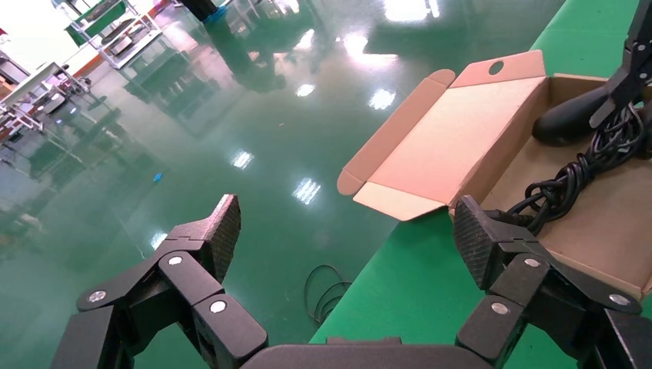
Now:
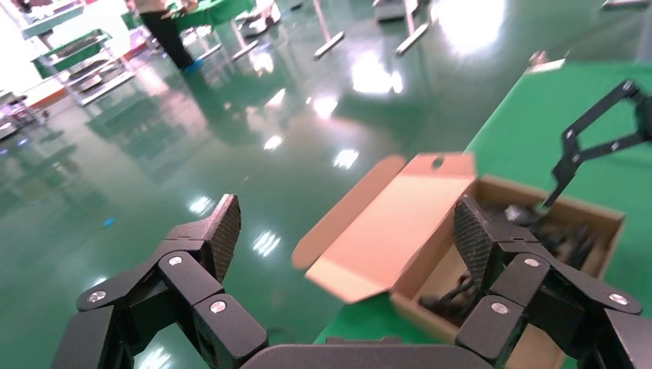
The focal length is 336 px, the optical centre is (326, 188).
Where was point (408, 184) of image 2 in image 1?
[462, 96]
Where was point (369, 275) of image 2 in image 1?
[423, 194]
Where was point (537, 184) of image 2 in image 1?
hidden
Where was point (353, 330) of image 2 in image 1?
[408, 251]
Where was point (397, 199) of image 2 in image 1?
[449, 113]
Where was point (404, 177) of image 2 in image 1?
[456, 89]
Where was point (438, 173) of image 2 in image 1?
[498, 78]
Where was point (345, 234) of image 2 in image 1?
[392, 156]
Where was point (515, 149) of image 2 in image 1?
[594, 41]
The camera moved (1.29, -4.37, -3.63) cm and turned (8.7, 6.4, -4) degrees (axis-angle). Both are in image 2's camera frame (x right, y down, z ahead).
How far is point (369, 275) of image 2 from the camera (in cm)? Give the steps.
Same point in image 1: (423, 194)
Lens distortion: small
Corrected for the turn = (423, 194) rotated by (-8.7, -6.4, 4) degrees = (382, 250)
Parallax in y = 250 - 275 = -25 px
Pixels from centre = 250 - 188 = 62 px
Depth = (focal length × move down - pixels from centre × move ahead) / parallax = (336 × (-4.37) - 62 × (-3.63)) / (-25) = (-1468.32 - (-225.06)) / (-25) = -1243.26 / (-25) = 49.7 cm
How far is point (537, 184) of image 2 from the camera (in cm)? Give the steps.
Same point in image 1: hidden, so can't triangulate
Estimated depth ≈ 54.1 cm
